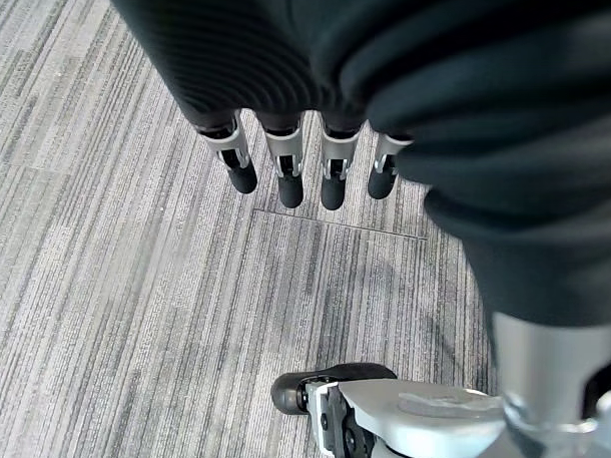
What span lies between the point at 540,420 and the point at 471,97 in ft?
0.30

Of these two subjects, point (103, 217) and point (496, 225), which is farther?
point (103, 217)

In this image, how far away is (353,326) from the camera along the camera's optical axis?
0.45 meters

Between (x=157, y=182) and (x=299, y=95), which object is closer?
(x=299, y=95)

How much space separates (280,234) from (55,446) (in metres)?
0.40

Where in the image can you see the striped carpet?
(110, 322)

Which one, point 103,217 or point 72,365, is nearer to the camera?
point 72,365

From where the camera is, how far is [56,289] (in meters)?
0.45

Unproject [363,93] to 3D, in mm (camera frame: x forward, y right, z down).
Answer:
(63, 11, -26)

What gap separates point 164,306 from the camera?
0.45m

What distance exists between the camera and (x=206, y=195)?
1.668 feet

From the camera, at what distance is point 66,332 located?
1.423 ft

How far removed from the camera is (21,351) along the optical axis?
16.65 inches

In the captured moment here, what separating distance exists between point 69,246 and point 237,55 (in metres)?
0.53

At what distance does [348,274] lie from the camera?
18.70 inches

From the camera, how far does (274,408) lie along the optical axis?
416 millimetres

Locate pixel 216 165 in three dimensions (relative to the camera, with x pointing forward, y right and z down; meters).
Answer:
(0.526, -0.144, -0.102)

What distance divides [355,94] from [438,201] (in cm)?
2.8
